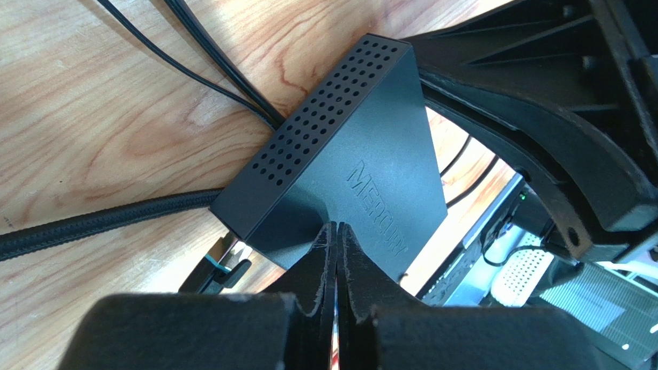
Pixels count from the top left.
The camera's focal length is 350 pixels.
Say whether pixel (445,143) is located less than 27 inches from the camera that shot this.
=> yep
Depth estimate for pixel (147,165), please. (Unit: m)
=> 0.115 meters
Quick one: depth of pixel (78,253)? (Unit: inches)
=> 4.4 inches
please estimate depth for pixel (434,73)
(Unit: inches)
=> 5.9 inches
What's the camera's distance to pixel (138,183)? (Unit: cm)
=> 11.6 centimeters
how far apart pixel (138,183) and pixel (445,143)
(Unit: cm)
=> 23.0 centimeters
